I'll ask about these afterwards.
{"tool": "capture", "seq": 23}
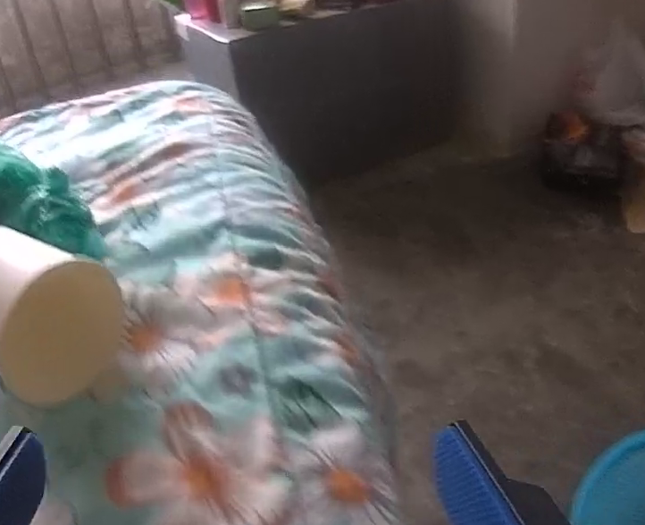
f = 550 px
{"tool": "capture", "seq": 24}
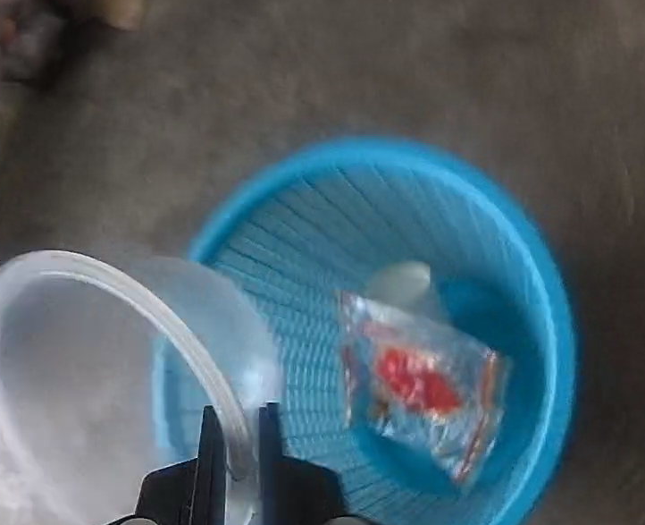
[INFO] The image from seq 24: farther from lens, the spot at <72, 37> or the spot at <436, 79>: The spot at <72, 37>.
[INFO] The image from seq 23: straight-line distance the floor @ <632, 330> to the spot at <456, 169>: 59.8 cm.
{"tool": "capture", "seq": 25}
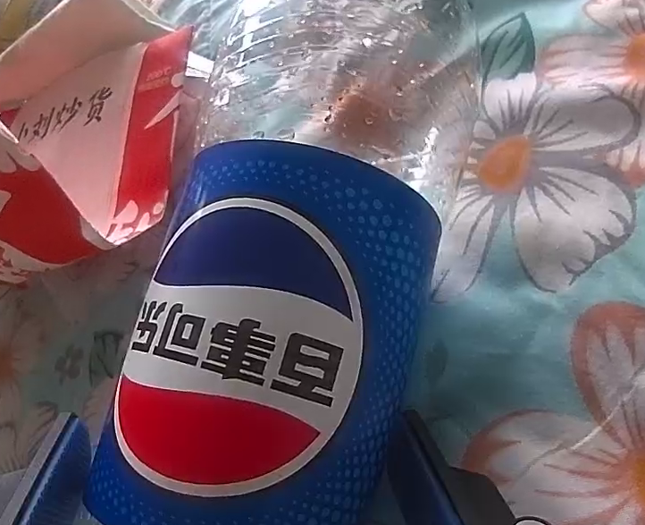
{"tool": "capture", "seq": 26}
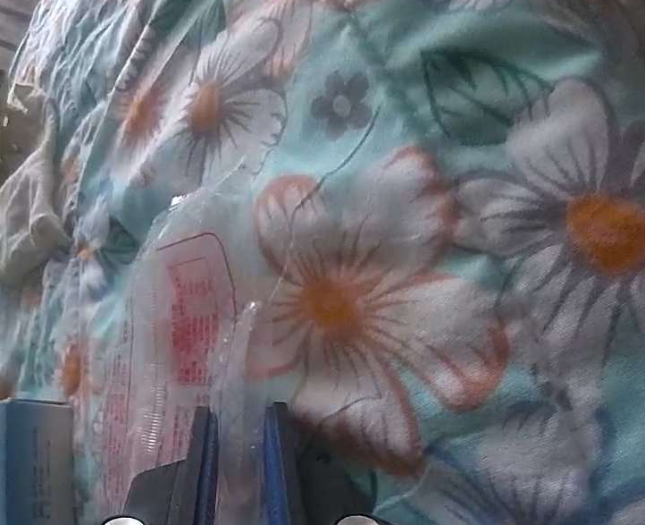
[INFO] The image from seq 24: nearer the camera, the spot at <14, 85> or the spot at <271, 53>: The spot at <271, 53>.
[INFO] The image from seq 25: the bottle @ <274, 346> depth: 9.4 cm.
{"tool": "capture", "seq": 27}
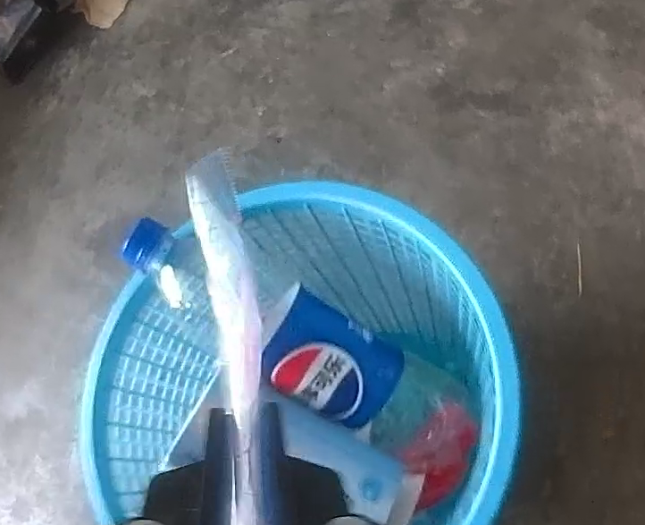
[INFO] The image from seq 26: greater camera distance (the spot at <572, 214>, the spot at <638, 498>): The spot at <572, 214>.
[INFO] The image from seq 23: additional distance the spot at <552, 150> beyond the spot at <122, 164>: 78.9 cm.
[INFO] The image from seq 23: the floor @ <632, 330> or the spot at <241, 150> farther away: The floor @ <632, 330>.
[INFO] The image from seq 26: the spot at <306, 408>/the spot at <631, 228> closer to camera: The spot at <631, 228>.
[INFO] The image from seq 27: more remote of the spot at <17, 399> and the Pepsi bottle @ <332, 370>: The spot at <17, 399>.
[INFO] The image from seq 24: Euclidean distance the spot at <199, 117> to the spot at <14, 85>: 62.7 cm.
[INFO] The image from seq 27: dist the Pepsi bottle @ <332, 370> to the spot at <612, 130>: 37.1 cm.
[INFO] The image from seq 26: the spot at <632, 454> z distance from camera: 8.7 cm.
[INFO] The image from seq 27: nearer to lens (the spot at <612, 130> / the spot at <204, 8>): The spot at <612, 130>.
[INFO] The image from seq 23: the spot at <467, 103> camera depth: 142.4 cm.
